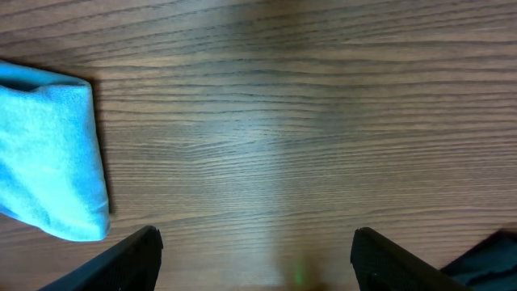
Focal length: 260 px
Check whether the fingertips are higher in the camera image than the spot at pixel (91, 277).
yes
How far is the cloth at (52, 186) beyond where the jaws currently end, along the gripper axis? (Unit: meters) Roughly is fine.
0.10
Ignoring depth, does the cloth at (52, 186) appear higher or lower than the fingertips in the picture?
higher
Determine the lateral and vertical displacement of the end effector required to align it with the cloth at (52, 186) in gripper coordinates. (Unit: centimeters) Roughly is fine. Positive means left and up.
16, -4
